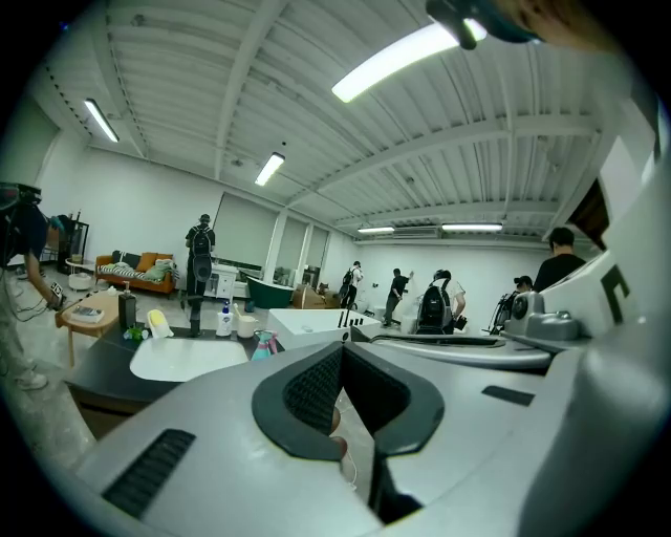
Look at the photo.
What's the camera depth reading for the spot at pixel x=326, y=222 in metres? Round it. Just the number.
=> 4.8
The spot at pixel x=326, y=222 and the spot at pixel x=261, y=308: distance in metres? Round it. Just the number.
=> 3.1
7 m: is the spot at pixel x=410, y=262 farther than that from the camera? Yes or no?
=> No
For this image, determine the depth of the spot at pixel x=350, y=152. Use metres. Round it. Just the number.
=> 2.0
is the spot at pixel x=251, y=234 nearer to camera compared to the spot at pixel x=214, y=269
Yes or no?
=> No
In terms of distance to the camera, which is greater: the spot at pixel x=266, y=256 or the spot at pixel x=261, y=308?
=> spot at pixel x=266, y=256
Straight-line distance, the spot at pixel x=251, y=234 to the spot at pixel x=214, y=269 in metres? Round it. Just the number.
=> 1.4
